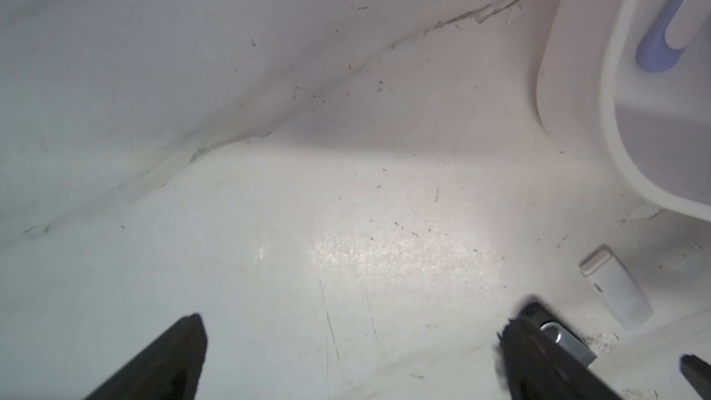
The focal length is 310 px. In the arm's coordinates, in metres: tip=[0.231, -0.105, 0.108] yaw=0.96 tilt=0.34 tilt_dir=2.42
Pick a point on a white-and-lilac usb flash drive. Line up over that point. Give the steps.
White-and-lilac usb flash drive: at (682, 16)
Spot straight below the gripper: (353, 227)
Error right in the image ≈ 0.175 m
Error up in the image ≈ 0.111 m
Image right, in the arm's axes = (cos(yaw), sin(yaw)) = (cos(0.96), sin(0.96)) = (0.574, 0.819)
Image up, in the arm's axes = (-sin(yaw), cos(yaw)) = (-0.819, 0.574)
Move = error right * image right + error up * image up = 0.175 * (0.574, 0.819) + 0.111 * (-0.819, 0.574) = (0.010, 0.207) m
Goal = tip + move = (0.231, -0.105) + (0.010, 0.207) = (0.241, 0.102) m
Distance to move = sqrt(0.010^2 + 0.207^2) = 0.207 m
Lined up before moving (within 0.02 m)? 0.207 >= 0.02, so no
